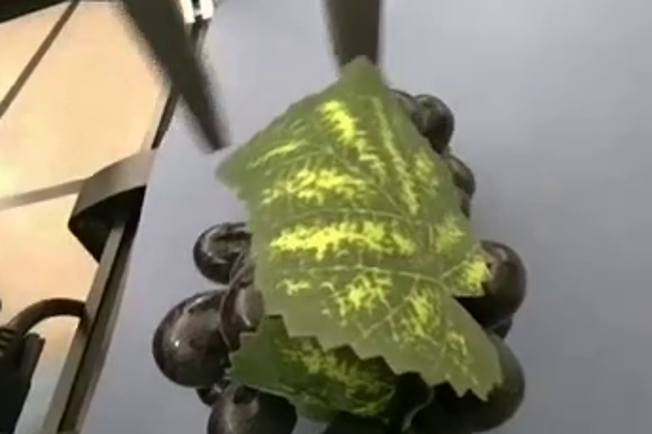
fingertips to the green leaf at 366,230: 1.6 in
